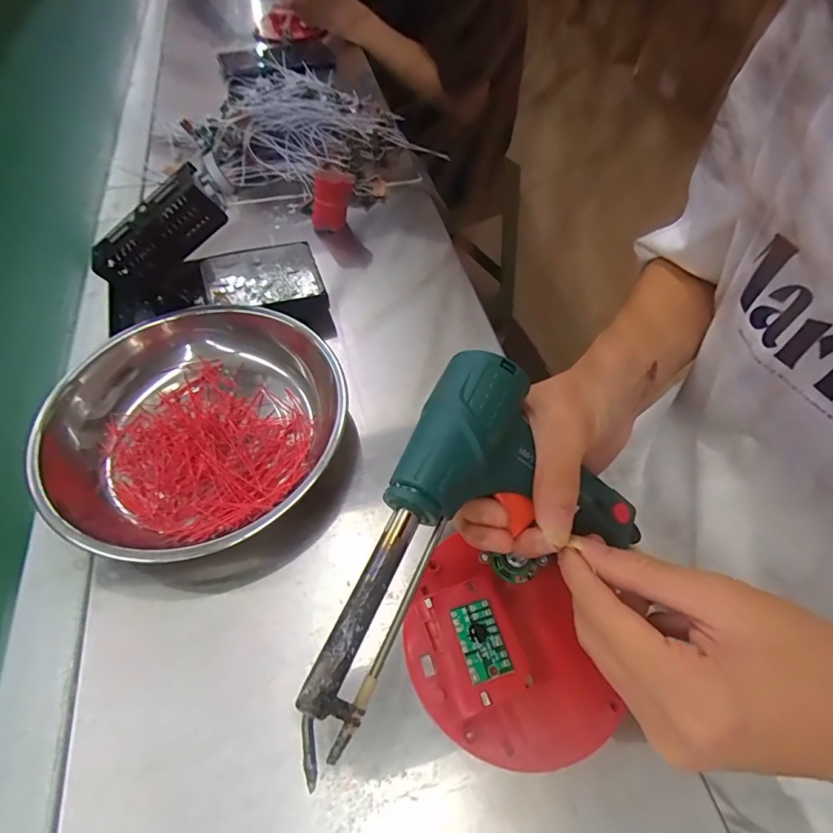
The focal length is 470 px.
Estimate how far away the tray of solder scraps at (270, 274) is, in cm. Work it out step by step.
Edges: (203, 287), (318, 268)
True size: about 10.2 cm
Size in pixels = sqrt((318 - 203)^2 + (287 - 268)^2) = 117 px
Distance = focal length * true size / size in pixels = 470 * 10.2 / 117 = 41.0 cm
